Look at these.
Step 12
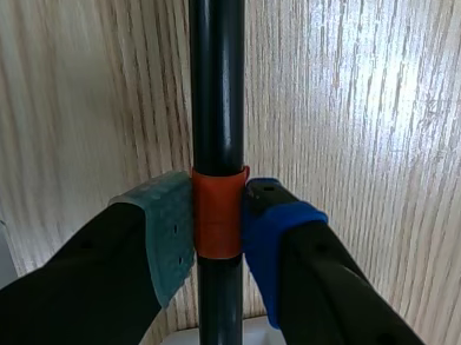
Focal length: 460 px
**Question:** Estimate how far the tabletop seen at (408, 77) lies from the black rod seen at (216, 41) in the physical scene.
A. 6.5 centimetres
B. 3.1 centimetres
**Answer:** A

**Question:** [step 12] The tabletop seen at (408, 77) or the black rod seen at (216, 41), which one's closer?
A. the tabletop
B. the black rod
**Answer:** B

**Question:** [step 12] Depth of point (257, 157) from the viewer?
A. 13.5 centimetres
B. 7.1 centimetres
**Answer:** A

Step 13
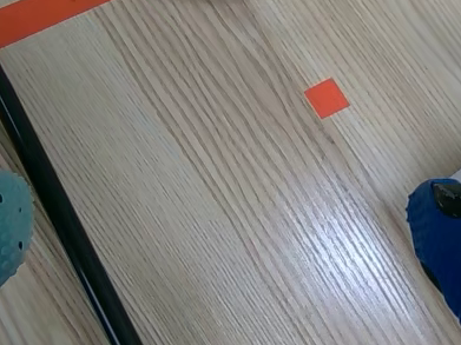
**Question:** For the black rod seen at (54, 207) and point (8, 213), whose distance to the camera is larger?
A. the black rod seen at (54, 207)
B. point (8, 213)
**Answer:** A

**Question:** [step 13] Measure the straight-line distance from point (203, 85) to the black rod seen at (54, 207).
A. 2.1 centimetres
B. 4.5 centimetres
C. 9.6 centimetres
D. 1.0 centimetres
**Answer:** C

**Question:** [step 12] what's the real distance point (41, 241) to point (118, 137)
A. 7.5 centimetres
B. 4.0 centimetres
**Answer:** B

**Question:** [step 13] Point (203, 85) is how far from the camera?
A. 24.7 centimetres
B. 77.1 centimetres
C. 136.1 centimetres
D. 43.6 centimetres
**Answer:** A

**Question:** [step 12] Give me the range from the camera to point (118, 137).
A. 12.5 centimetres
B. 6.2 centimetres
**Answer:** A

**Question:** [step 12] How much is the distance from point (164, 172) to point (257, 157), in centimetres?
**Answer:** 2.7 centimetres.

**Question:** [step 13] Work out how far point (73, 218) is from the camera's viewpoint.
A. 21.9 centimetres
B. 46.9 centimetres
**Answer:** A

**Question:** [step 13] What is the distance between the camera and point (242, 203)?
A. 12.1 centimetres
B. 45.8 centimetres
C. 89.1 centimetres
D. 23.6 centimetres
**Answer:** D

